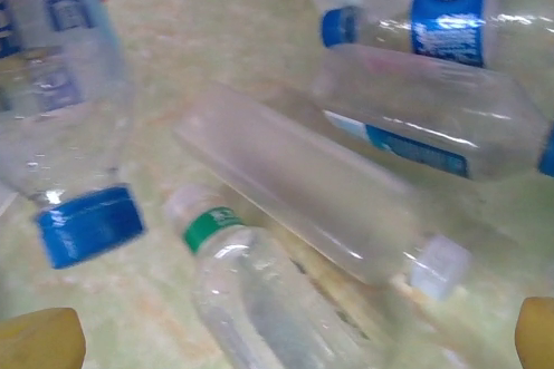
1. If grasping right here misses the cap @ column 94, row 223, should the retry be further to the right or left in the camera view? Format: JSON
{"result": "left"}
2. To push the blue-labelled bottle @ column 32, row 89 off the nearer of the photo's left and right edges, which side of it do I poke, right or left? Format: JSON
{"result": "right"}
